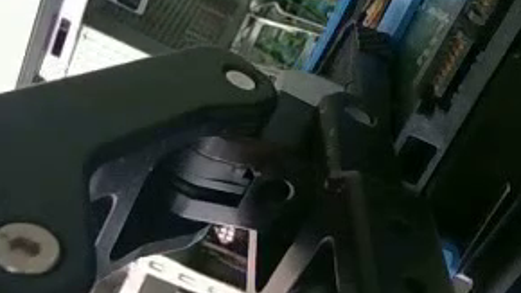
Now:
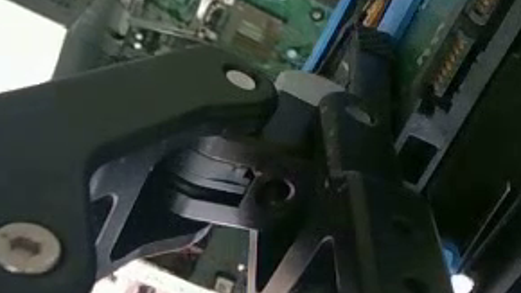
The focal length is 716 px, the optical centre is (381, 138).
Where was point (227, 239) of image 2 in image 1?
hidden
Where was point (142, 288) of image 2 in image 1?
out of view
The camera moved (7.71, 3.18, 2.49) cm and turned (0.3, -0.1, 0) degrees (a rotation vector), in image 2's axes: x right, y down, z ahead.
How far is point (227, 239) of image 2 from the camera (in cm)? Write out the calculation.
Match in image 1: hidden, so can't triangulate
Depth ≈ 54.0 cm
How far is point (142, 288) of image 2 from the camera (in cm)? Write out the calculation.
Match in image 1: out of view, so can't triangulate
Depth ≈ 72.6 cm
